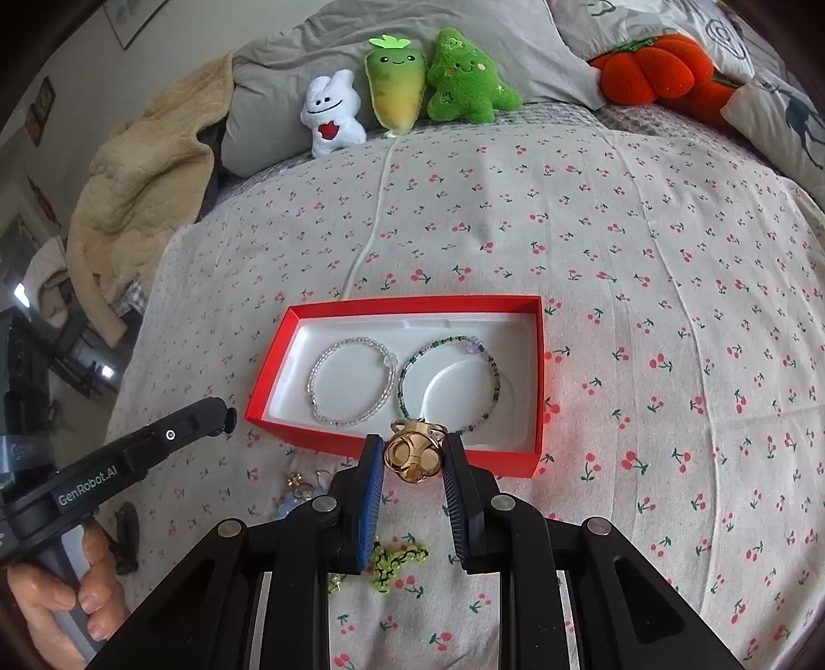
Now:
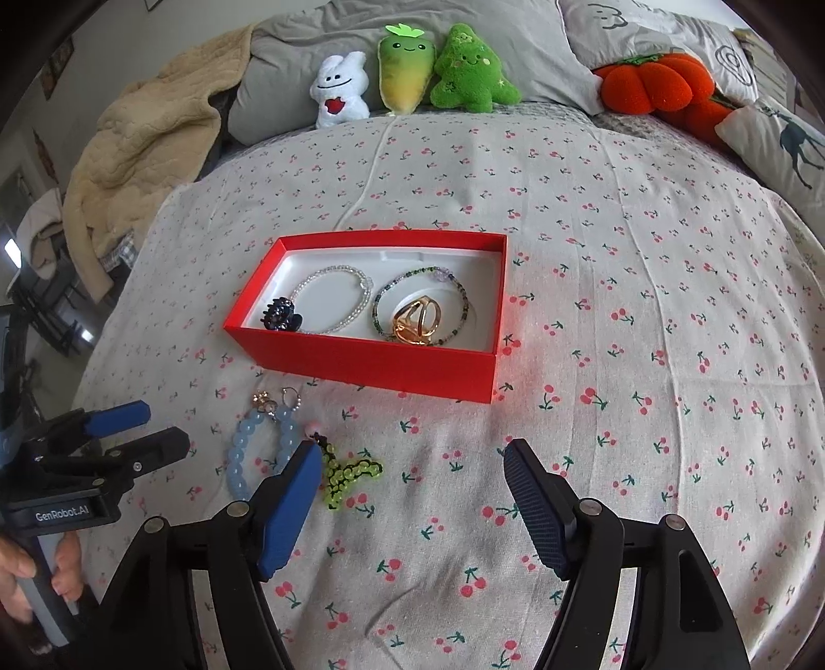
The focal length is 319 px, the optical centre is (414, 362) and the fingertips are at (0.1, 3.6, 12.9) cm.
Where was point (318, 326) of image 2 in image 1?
[344, 414]
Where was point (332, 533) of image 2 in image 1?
[384, 610]
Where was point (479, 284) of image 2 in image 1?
[513, 353]
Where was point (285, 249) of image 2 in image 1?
[298, 318]
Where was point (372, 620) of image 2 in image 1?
out of view
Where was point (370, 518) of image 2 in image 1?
[420, 598]
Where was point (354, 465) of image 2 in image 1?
[400, 550]
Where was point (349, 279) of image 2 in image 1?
[371, 354]
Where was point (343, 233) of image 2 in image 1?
[359, 300]
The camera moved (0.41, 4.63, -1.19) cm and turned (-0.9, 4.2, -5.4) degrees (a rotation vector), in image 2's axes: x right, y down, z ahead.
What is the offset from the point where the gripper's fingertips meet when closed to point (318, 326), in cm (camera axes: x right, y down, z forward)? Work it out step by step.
Same point in image 1: (344, 414)
Lens distortion: small
Without the rotation = (344, 414) rotated by (0.9, -4.2, 5.4) degrees = (315, 402)
Disparity in y = 402 - 326 = 76 px
Pixels from centre = 402 - 362 = 40 px
Depth = (focal length * move down - pixels from centre * move ahead) / disparity = (319 * 4.63 - 40 * (-1.19)) / 76 = (1476.97 - (-47.6)) / 76 = 1524.57 / 76 = 20.1 cm
Right of the camera: about -6.3 cm
Down from the camera: about -2.4 cm
From the fingertips = (right, down, depth) - fingertips = (-6.3, -2.4, 20.1) - (0.1, 3.6, 12.9) = (-6.4, -6.0, 7.2) cm
Between the fingers? no
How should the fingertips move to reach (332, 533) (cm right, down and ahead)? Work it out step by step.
Same point in image 1: (384, 610)
Lens distortion: too large to triangulate
Estimated depth: about 15.9 cm
Right of the camera: about -4.7 cm
Down from the camera: about 9.8 cm
From the fingertips = (right, down, depth) - fingertips = (-4.7, 9.8, 15.9) - (0.1, 3.6, 12.9) = (-4.8, 6.2, 3.0) cm
Between the fingers? no
